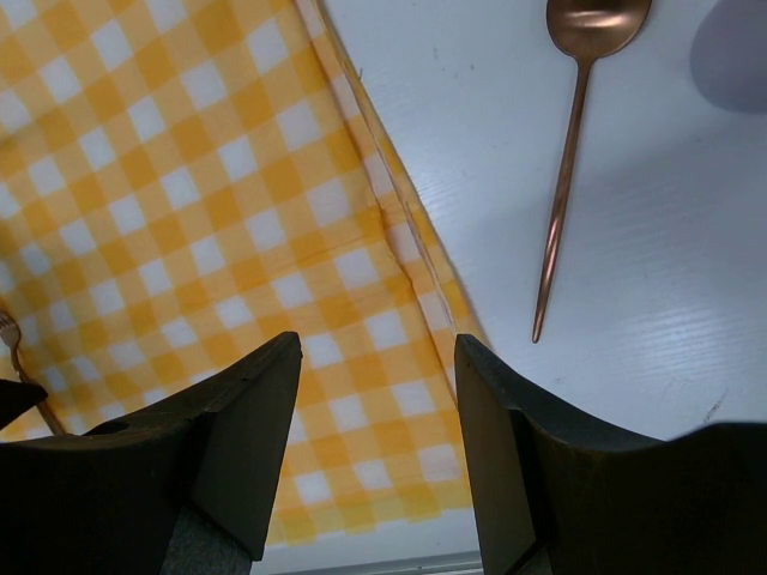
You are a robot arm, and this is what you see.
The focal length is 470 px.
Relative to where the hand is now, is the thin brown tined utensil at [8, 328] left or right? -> left
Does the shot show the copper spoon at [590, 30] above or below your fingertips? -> above
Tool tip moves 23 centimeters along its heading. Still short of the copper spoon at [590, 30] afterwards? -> no
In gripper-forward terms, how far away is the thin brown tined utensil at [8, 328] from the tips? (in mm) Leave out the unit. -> 149
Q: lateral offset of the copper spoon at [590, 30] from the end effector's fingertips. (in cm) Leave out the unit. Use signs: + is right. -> 10.6
